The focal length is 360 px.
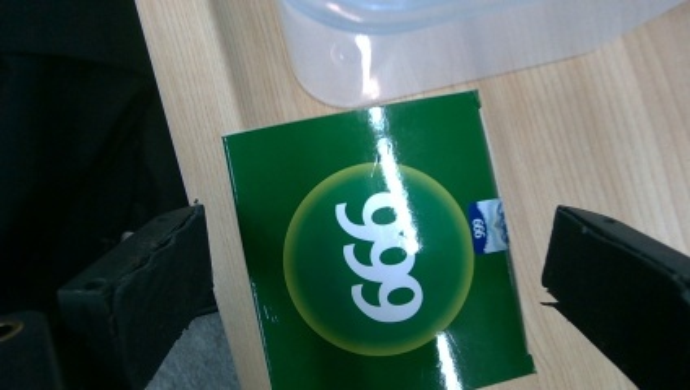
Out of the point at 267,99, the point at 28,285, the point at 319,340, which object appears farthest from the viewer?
the point at 28,285

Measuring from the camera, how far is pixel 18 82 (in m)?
0.174

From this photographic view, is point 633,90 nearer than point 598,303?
No

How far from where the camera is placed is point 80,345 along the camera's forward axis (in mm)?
56

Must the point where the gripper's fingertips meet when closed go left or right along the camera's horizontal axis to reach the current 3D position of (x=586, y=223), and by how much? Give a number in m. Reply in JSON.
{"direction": "right", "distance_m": 0.043}

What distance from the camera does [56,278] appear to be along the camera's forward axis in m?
0.261

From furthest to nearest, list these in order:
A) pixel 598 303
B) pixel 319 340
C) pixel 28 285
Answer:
pixel 28 285, pixel 319 340, pixel 598 303

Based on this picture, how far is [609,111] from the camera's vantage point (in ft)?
0.614

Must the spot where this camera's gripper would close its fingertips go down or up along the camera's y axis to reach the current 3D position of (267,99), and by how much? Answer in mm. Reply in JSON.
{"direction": "up", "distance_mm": 53}

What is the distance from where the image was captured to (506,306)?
102mm

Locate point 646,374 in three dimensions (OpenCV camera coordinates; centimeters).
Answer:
(5.5, 3.3, 6.4)

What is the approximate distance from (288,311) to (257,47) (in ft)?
0.435

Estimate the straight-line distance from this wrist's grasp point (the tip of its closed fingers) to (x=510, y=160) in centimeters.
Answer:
10.7

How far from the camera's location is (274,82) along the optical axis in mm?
174

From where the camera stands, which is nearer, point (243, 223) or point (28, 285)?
point (243, 223)

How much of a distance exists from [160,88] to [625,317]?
191 millimetres

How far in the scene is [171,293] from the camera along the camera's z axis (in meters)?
0.072

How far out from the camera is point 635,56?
0.621ft

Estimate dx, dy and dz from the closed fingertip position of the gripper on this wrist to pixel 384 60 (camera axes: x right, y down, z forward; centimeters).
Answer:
(1.2, -7.4, 6.6)

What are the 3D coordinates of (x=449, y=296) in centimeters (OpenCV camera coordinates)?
(3.0, 2.9, 10.1)

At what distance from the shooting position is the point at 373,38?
179 millimetres

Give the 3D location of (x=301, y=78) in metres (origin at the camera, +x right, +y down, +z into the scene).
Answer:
(-0.021, -0.058, 0.175)

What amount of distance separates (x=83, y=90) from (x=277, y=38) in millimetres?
118

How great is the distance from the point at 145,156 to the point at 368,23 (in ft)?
0.603

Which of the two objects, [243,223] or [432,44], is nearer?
[243,223]

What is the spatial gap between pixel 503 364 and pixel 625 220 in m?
0.137

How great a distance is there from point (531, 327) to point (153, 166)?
26.4cm
